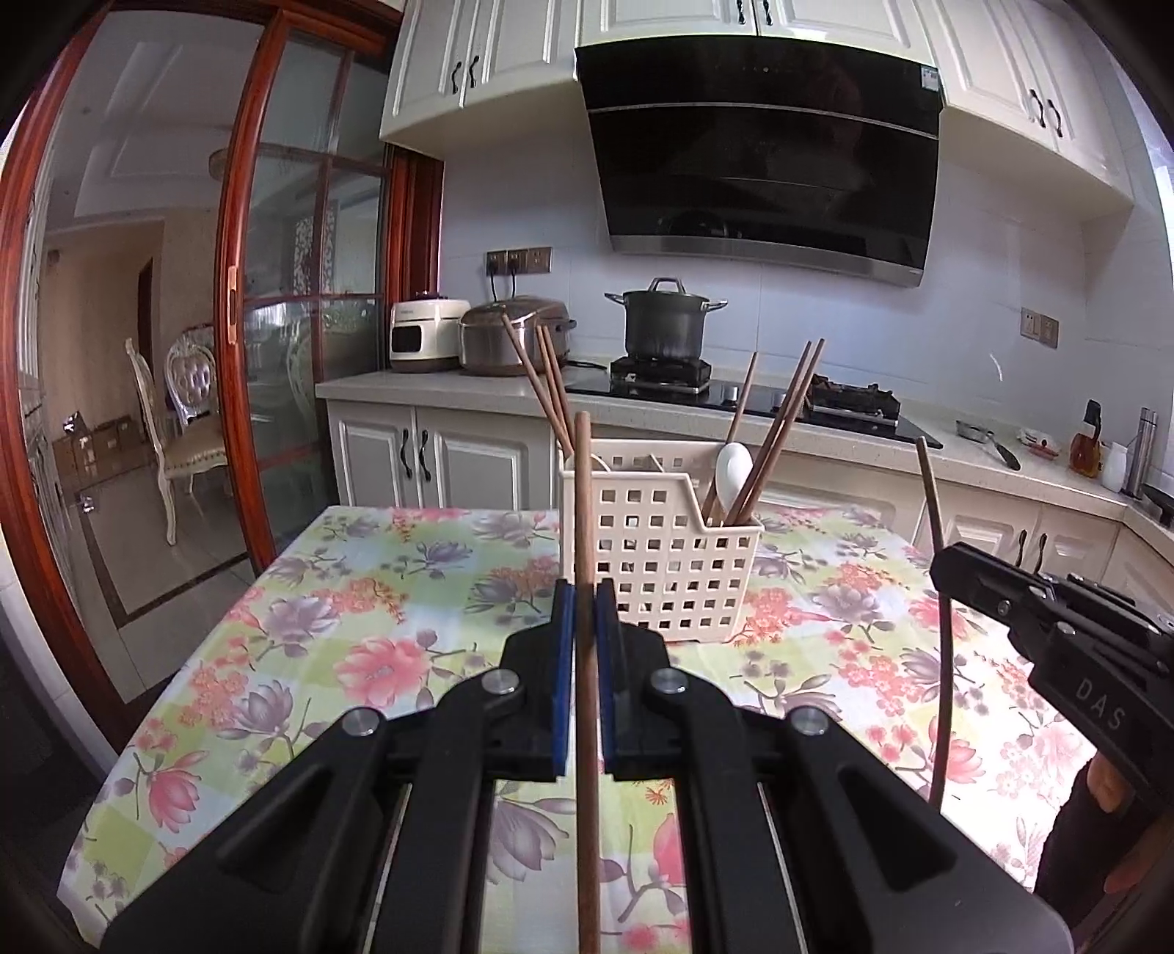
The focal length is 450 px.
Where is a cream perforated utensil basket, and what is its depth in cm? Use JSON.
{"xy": [679, 571], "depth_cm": 31.8}
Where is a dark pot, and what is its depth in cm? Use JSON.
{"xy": [666, 323], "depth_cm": 96.7}
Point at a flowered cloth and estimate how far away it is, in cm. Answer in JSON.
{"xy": [381, 607], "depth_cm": 37.2}
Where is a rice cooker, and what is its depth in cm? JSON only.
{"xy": [425, 326], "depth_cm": 121.2}
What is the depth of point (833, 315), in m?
1.10
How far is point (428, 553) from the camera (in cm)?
47.1
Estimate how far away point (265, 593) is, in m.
0.36
